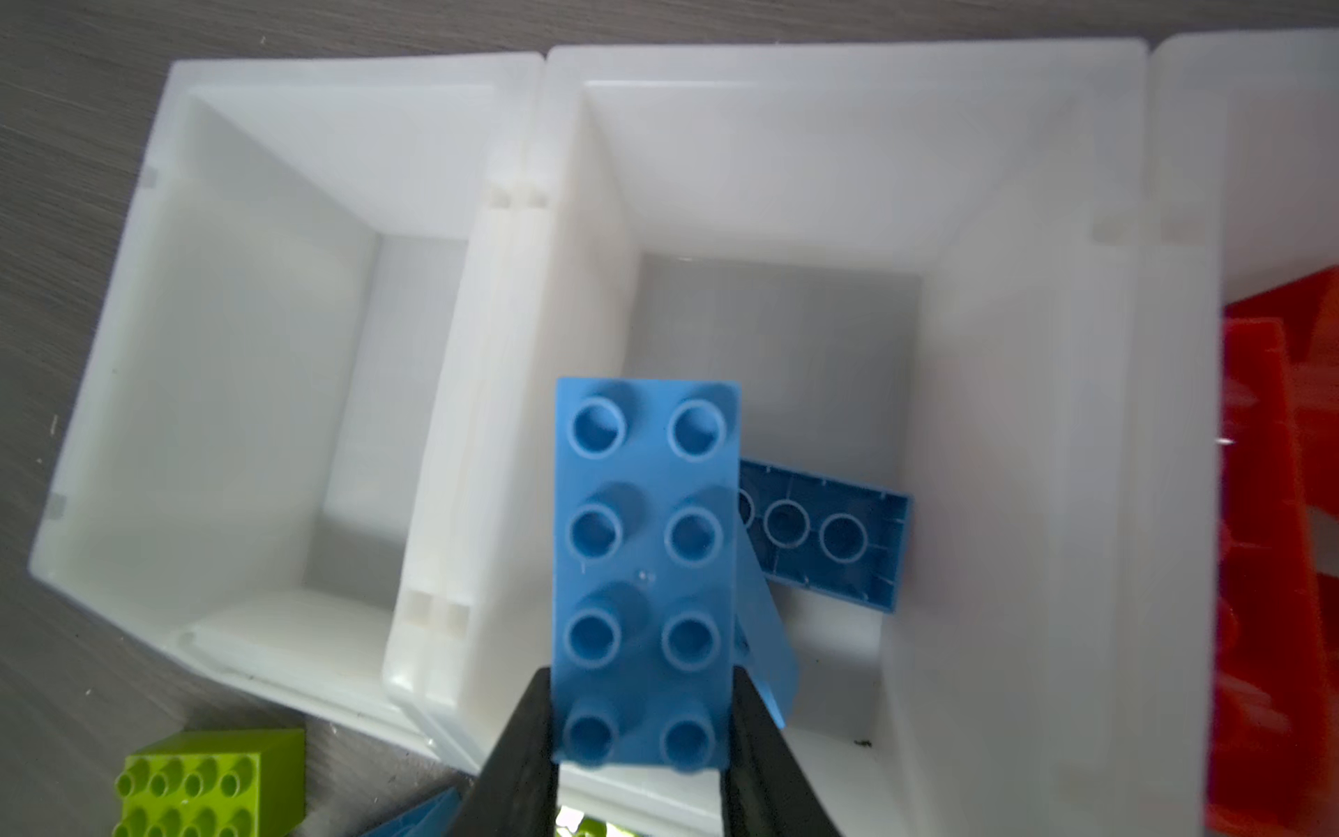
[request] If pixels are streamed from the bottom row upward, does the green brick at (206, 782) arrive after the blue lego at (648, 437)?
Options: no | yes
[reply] no
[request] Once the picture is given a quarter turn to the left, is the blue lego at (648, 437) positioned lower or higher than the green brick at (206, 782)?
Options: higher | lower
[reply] higher
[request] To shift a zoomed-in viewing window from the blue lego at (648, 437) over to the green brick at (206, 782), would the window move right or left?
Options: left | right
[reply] left
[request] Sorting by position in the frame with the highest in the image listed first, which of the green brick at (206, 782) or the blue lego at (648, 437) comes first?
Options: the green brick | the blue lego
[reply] the blue lego
